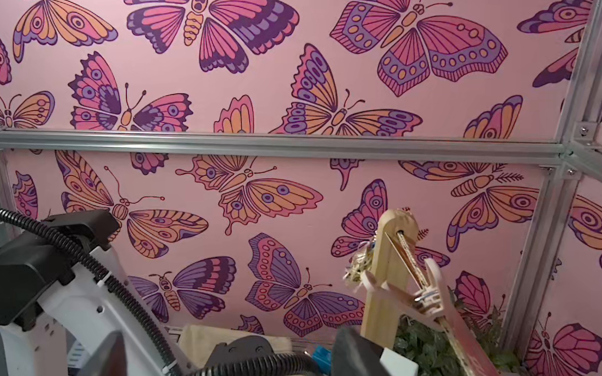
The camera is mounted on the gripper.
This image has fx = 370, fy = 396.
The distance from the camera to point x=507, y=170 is 70.5 cm.
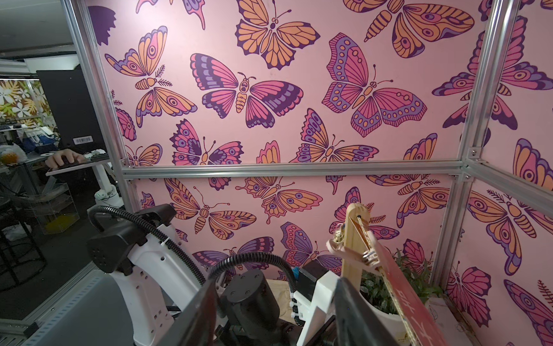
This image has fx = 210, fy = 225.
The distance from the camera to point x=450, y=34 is 49.7 cm.
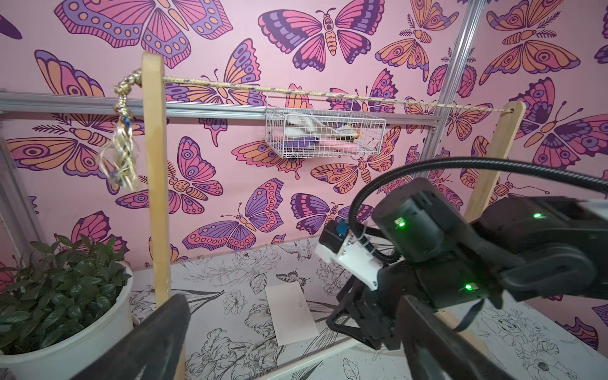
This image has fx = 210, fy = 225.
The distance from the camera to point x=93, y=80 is 41.5 cm.
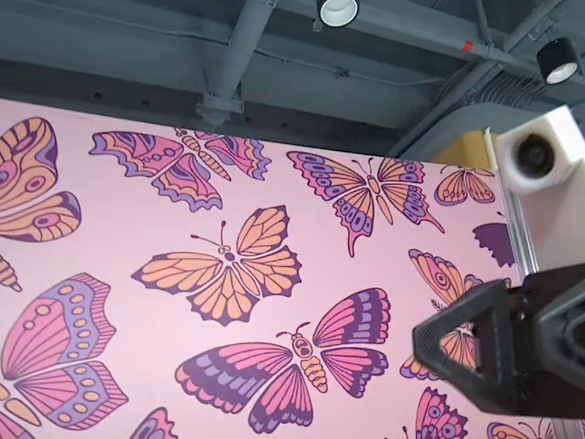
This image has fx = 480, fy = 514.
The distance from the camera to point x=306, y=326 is 70.6 cm.
